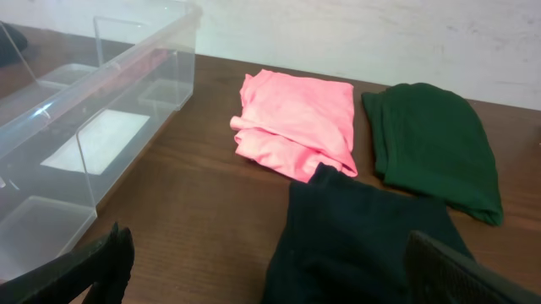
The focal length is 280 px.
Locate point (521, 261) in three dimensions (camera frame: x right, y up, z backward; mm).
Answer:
(259, -113, -278)

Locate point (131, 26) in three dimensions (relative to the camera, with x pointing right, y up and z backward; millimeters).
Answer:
(-222, 202, -443)

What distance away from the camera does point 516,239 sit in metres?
0.299

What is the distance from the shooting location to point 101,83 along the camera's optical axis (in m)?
0.212

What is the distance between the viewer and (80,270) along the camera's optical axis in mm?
70

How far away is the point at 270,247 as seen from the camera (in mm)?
260

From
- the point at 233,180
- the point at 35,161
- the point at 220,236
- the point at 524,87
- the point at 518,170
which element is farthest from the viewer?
the point at 524,87

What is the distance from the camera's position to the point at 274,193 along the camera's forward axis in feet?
1.029

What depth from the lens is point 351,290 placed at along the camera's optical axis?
211 mm

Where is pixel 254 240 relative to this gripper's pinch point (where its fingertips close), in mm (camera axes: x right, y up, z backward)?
(-13, -52, -170)

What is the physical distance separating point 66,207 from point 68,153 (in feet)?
0.165

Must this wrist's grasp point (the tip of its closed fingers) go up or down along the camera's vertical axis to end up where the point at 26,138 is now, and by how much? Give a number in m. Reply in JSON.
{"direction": "up", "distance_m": 0.042}

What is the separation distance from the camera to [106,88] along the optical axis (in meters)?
0.225

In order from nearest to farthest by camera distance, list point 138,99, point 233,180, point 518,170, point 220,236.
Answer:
1. point 220,236
2. point 138,99
3. point 233,180
4. point 518,170

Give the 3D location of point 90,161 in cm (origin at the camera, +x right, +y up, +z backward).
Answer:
(-15.6, -1.0, -23.9)

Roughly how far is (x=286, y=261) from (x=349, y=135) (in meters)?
0.209

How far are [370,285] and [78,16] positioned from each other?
746mm

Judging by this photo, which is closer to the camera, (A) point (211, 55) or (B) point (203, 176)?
(B) point (203, 176)

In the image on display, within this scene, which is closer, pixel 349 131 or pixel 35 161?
pixel 35 161

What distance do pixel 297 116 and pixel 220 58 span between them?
29.0 centimetres

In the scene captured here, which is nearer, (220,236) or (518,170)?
(220,236)

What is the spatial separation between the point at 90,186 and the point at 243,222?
5.76 inches

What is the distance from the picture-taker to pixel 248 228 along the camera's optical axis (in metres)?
0.274

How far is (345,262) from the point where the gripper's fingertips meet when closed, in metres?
0.158

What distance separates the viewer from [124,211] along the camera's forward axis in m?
0.274

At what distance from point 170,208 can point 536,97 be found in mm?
739

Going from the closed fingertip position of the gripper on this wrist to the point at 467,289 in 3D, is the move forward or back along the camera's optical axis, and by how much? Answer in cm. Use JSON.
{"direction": "back", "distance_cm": 2.8}
